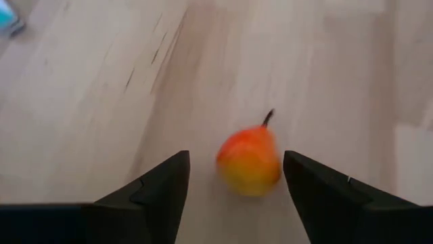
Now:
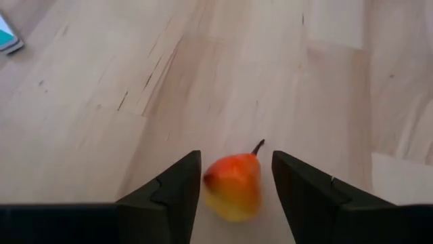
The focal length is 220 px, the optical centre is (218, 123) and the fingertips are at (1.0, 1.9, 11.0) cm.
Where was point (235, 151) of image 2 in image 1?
[245, 125]
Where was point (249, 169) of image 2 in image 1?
[261, 142]
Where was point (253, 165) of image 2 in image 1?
[265, 137]
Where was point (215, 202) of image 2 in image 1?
[227, 177]
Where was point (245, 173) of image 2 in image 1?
[256, 146]
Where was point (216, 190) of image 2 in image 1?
[227, 165]
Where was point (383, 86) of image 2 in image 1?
[408, 53]
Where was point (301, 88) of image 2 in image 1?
[316, 59]
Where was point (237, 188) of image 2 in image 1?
[249, 162]
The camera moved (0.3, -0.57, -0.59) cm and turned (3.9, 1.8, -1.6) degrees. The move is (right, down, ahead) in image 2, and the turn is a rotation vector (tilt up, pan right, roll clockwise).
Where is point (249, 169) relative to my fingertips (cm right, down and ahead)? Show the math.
Same point in image 1: (261, 142)
Lens distortion: small
With the camera's turn undone = (261, 142) rotated by (-3.9, -1.8, 1.6) degrees = (253, 158)
Shift in y = 158 − 169 = -11 px
Pixels from centre = 158 − 123 = 35 px
Depth = (focal length × move down − pixels from centre × move ahead) ÷ shift = (220 × (-0.57) − 35 × (-0.59)) ÷ (-11) = (-125.4 − (-20.65)) ÷ (-11) = -104.75 ÷ (-11) = 9.5 cm
Right of the camera = (x − centre x) × depth ÷ focal length = (249 − 218) × 9.5 ÷ 220 = 1.3 cm
Down from the camera = (y − centre y) × depth ÷ focal length = (169 − 123) × 9.5 ÷ 220 = 2.0 cm
Offset = (right, down, depth) − fingertips = (1.3, 2.0, 9.5) − (1.0, 1.9, 11.0) = (0.3, 0.1, -1.5) cm
Would closing now pinch that exact spot? yes
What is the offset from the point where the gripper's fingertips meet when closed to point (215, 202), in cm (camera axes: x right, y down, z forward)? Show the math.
Same point in image 1: (227, 177)
Lens distortion: small
With the camera's turn undone = (227, 177) rotated by (-3.9, -1.8, 1.6) degrees = (218, 193)
Shift in y = 193 − 202 = -9 px, too small to triangulate
Depth ≈ 10.3 cm
Right of the camera = (x − centre x) × depth ÷ focal length = (215 − 218) × 10.3 ÷ 220 = -0.1 cm
Down from the camera = (y − centre y) × depth ÷ focal length = (202 − 123) × 10.3 ÷ 220 = 3.7 cm
Offset = (right, down, depth) − fingertips = (-0.1, 3.7, 10.3) − (1.0, 1.9, 11.0) = (-1.1, 1.8, -0.7) cm
Would closing now pinch that exact spot? maybe
